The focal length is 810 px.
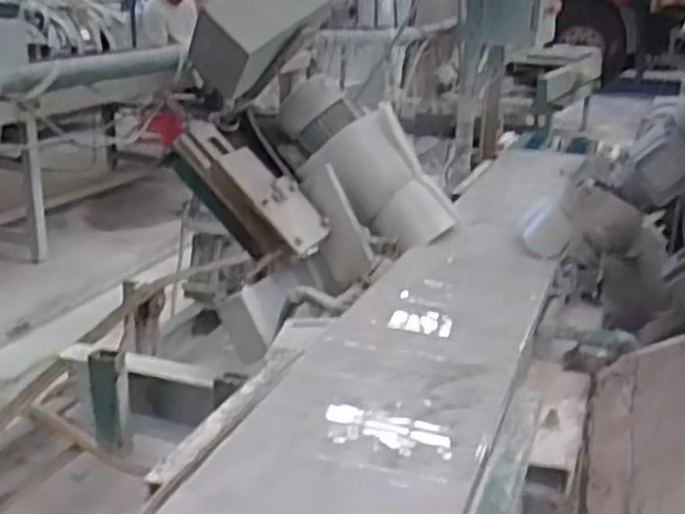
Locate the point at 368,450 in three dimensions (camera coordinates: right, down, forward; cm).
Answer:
(3.1, 22.6, 95.1)

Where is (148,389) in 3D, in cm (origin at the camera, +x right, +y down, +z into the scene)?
(-37.2, 25.4, 158.0)

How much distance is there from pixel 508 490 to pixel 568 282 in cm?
65.3

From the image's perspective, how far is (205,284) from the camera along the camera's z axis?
2644 mm

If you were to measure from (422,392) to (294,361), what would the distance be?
0.200 m

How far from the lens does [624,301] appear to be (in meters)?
1.576

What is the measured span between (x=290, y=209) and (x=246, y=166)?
15.0cm

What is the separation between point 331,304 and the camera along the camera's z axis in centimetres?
143.7

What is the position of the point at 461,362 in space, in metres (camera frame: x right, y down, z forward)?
(0.176, 0.156, 1.194)

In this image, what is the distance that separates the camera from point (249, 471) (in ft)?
3.008

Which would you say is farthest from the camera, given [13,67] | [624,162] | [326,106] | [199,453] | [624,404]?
[13,67]

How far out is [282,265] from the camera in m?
1.654

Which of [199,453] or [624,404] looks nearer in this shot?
[199,453]

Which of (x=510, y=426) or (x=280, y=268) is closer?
(x=510, y=426)

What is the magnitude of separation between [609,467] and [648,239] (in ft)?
1.617

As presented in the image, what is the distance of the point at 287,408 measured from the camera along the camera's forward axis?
104.4 centimetres

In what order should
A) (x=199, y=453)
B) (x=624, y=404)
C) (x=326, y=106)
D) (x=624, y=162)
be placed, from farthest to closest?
1. (x=326, y=106)
2. (x=624, y=162)
3. (x=624, y=404)
4. (x=199, y=453)

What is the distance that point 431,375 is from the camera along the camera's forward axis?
44.54 inches

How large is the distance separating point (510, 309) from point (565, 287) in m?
0.161

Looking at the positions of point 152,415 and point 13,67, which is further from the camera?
point 13,67

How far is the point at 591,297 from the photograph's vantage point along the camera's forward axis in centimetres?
148.7

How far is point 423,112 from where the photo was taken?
2707mm

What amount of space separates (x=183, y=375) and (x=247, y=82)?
56.1cm
